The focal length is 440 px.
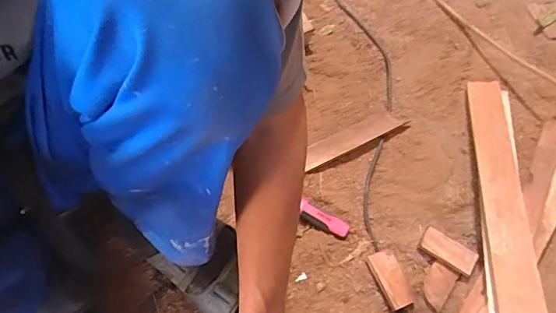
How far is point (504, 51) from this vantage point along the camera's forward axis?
0.863m

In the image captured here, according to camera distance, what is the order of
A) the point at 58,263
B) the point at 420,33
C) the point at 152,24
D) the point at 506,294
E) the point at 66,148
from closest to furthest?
the point at 152,24
the point at 66,148
the point at 58,263
the point at 506,294
the point at 420,33

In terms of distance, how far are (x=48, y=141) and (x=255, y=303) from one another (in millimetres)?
246

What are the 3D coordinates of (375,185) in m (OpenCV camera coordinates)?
(0.157, 0.047, 0.716)

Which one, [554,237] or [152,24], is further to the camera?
[554,237]

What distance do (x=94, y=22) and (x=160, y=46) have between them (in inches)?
1.18

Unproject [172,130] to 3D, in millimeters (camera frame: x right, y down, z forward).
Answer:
(-55, -14, 233)

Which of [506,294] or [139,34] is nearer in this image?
[139,34]

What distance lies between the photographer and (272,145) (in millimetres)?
424

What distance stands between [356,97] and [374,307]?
1.236 feet

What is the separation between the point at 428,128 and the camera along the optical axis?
789mm

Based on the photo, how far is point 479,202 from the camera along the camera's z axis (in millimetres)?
674

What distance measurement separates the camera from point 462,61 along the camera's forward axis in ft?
2.928

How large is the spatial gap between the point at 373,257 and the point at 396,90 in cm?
34.5

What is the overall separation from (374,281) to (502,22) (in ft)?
2.285

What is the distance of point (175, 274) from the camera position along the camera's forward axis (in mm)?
540

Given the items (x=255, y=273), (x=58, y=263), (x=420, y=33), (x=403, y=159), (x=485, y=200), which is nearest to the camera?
(x=255, y=273)

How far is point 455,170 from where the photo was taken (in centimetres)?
74.0

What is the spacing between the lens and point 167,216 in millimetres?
412

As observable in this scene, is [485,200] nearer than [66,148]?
No

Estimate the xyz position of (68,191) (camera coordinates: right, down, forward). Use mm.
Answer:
(-212, 36, 451)

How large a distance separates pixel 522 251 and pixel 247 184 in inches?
15.61

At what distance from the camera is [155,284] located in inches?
22.78
